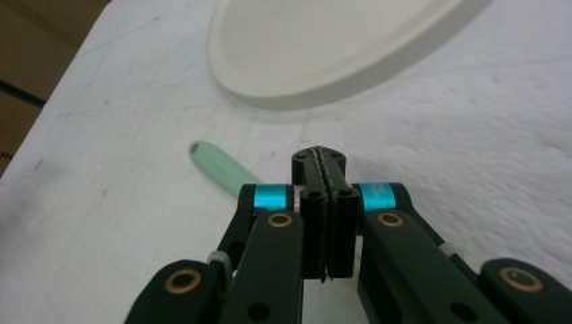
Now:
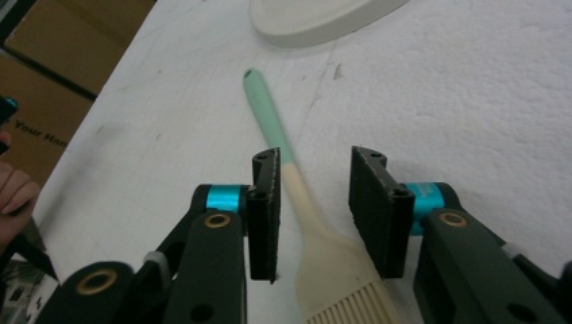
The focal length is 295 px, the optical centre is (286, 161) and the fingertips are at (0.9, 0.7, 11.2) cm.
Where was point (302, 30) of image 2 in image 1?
[270, 95]
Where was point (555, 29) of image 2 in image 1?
out of view
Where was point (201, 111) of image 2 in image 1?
[153, 169]
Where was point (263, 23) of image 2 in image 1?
[223, 73]
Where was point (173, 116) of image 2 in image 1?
[121, 168]
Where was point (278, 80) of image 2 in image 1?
[242, 149]
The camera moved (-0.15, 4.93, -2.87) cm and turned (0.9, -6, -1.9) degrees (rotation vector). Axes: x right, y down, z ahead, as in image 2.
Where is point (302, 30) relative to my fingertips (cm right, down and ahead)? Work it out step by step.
In image 1: (270, 95)
Lens distortion: small
Corrected for the turn = (270, 95) rotated by (-0.9, 6, 1.9) degrees = (303, 100)
Shift in y = 100 − 30 = 70 px
Pixels from centre = 100 − 161 = -61 px
Depth = (focal length × move down − pixels from centre × move ahead) / shift = (295 × 4.93 − (-61) × (-2.87)) / 70 = (1454.35 − 175.07) / 70 = 1279.28 / 70 = 18.3 cm
Right of the camera = (x − centre x) × depth / focal length = (302 − 286) × 18.3 / 295 = 1.0 cm
Down from the camera = (y − centre y) × depth / focal length = (30 − 161) × 18.3 / 295 = -8.1 cm
From the fingertips = (right, down, depth) − fingertips = (1.0, -8.1, 18.3) − (0.9, 0.7, 11.2) = (0.1, -8.8, 7.1) cm
Between the fingers? no
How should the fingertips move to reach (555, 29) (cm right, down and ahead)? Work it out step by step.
In image 1: out of view, so can't triangulate
Depth ≈ 10.1 cm
Right of the camera = (x − centre x) × depth / focal length = (555 − 286) × 10.1 / 295 = 9.2 cm
Down from the camera = (y − centre y) × depth / focal length = (29 − 161) × 10.1 / 295 = -4.5 cm
From the fingertips = (right, down, depth) − fingertips = (9.2, -4.5, 10.1) − (0.9, 0.7, 11.2) = (8.3, -5.2, -1.1) cm
Between the fingers? no
